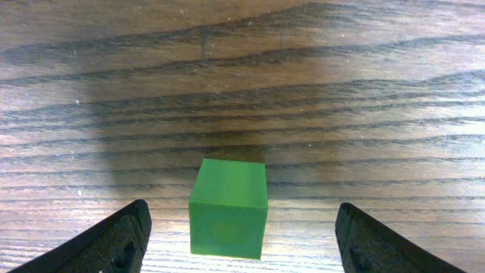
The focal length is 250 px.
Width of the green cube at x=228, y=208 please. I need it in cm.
I'd say 2.6 centimeters.

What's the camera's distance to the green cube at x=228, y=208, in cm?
8.0 centimeters, roughly.

